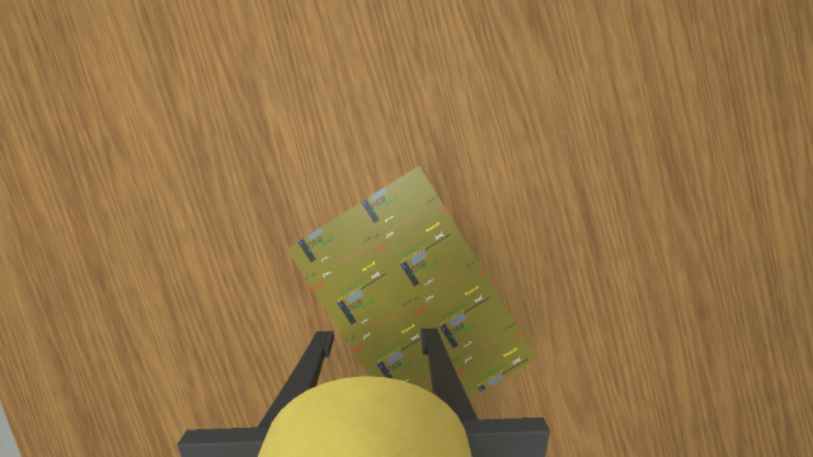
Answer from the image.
Operator: How far is the book in front of your fingers, counting only the direction they point? No need to be exact.
Robot: About 3 in.
Operator: Is the gripper going to be short of the spot at (668, 243) even after moving 2 in in the direction it points? (Y/N)
Robot: Y.
Operator: What planar move lines the claw up with the spot at (668, 243), no forward motion? No need to be exact.
Robot: 9 in right, 0 in up.
